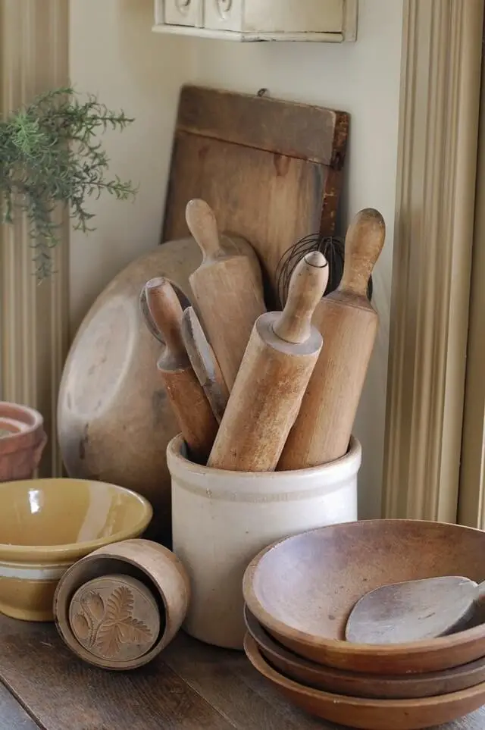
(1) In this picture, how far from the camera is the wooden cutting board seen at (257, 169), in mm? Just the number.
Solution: 1823
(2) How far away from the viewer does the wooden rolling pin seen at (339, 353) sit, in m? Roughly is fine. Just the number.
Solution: 1.59
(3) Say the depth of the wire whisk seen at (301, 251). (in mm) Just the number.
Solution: 1753
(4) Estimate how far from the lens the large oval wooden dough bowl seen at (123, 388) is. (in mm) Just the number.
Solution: 1818
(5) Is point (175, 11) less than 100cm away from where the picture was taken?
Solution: no
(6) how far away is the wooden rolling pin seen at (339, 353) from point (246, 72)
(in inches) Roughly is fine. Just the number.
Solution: 18
